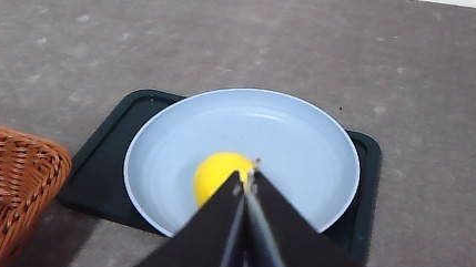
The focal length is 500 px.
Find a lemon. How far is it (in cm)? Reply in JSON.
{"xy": [219, 166], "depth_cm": 38.3}
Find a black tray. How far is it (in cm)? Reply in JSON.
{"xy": [95, 191], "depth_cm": 43.1}
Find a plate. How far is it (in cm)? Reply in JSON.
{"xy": [307, 154], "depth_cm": 46.0}
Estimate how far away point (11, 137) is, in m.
0.40
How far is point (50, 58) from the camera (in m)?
0.61
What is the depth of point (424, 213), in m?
0.42
